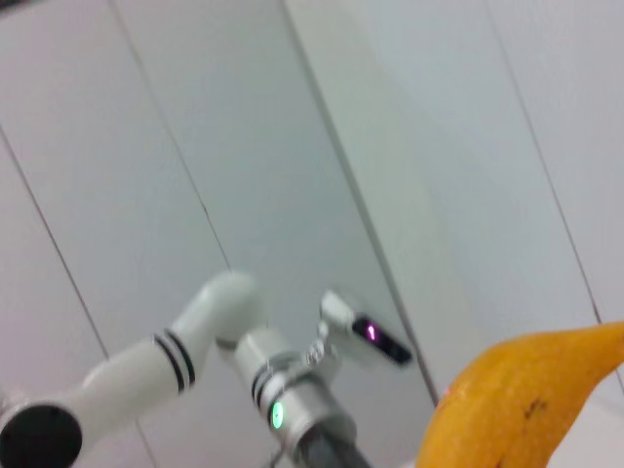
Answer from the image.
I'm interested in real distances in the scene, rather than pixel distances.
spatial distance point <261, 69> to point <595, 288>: 3.2 ft.
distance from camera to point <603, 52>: 1.7 ft.
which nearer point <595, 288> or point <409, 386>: Point <595, 288>.
